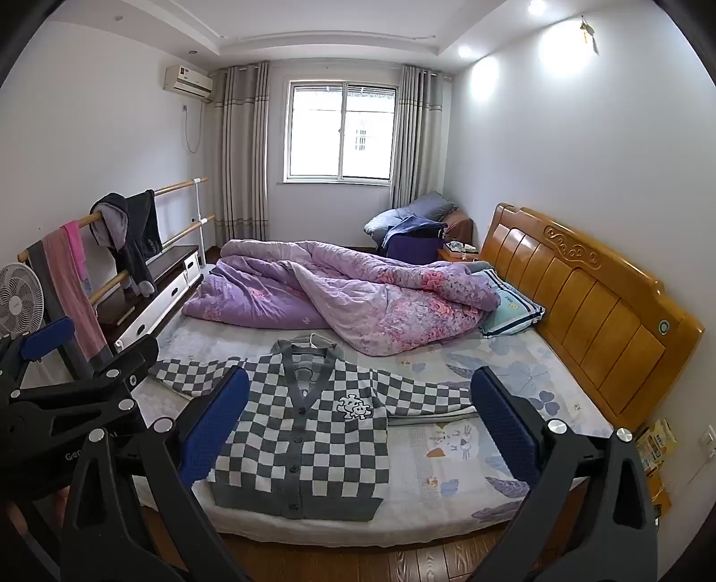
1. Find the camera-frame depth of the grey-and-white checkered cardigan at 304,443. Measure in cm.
70.4cm from the camera.
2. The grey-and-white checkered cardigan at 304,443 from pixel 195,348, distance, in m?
Looks like 0.672m.
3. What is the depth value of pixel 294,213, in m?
Somewhere near 3.287m.
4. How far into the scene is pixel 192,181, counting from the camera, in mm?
Somewhere near 2214mm.
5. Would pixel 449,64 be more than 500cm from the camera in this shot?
no
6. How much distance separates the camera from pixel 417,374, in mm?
Close to 1050mm.
